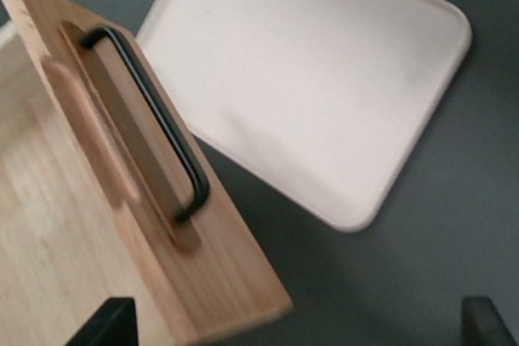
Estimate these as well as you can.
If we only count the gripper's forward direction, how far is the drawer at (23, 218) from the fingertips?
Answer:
289mm along the approach axis.
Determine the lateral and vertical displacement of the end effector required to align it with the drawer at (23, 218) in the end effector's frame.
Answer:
Move the gripper 243mm to the left and 67mm down.
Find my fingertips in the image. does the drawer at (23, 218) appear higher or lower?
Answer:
The drawer at (23, 218) is higher in the image.
